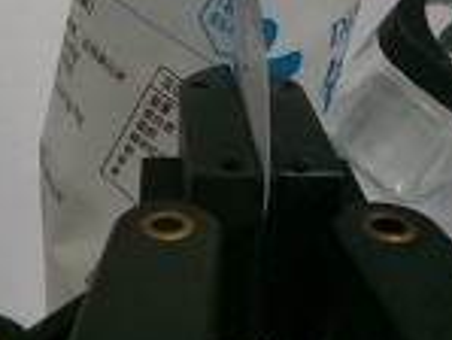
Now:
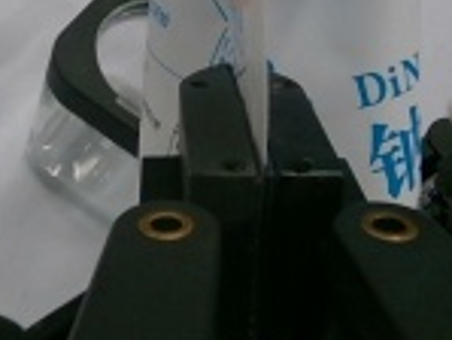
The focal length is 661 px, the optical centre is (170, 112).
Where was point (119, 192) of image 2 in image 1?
[396, 162]
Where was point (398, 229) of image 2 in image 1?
on the gripper
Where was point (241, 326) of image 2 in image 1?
on the gripper
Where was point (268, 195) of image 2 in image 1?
on the gripper
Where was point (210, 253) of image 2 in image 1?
on the gripper
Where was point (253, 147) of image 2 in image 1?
on the gripper
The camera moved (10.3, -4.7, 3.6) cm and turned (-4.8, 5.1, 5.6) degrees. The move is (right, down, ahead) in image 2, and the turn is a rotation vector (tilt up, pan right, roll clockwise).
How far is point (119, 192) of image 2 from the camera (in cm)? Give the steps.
Same point in image 1: (396, 162)
Lens distortion: small
With the camera's turn undone = (396, 162) rotated by (4.8, -5.1, -5.6) degrees = (333, 87)
Disparity in x = 333 - 119 = 214 px
Pixels from centre = 333 - 170 = 163 px
Depth = (focal length * move right - pixels from centre * move ahead) / disparity = (661 * 10.3 - 163 * 3.6) / 214 = (6808.3 - 586.8) / 214 = 6221.5 / 214 = 29.1 cm
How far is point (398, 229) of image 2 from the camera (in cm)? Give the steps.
Same point in image 1: it moves with the camera, so can't triangulate
Depth ~ 7.5 cm
